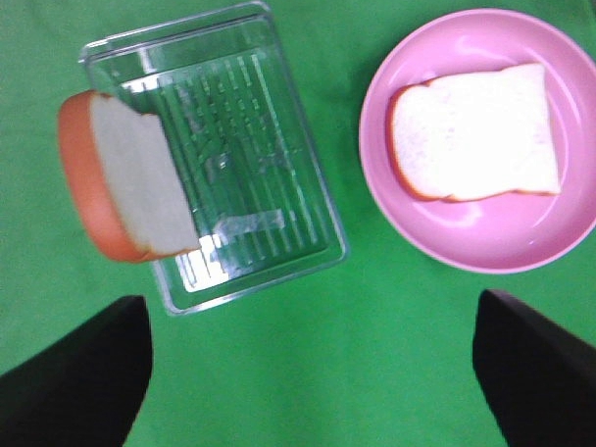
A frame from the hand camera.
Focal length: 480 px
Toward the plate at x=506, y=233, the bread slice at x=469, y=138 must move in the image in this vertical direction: down.
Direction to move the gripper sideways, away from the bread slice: left.
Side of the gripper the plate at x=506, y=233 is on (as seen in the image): right
